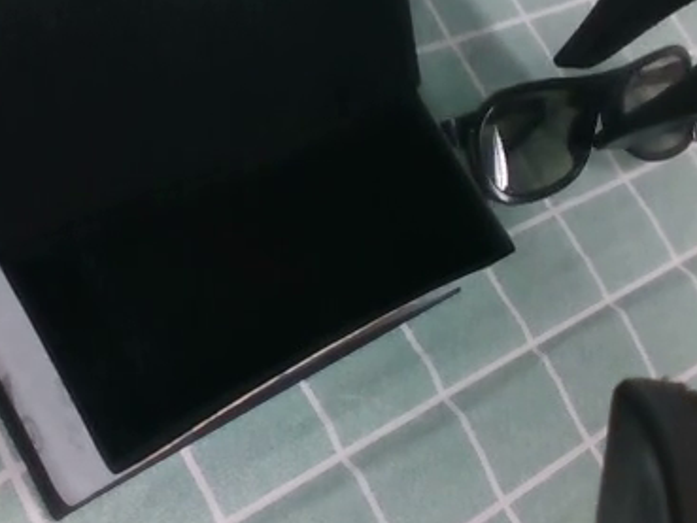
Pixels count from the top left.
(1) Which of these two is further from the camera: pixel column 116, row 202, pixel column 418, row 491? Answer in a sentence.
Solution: Pixel column 418, row 491 is further.
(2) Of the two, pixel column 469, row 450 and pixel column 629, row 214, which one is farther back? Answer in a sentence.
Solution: I think pixel column 629, row 214.
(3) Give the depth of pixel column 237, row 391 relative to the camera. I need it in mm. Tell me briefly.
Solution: Approximately 300 mm.
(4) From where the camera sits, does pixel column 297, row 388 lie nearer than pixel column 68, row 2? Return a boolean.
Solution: False
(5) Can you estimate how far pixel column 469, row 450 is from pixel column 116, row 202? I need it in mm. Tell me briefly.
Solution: Looks like 152 mm.
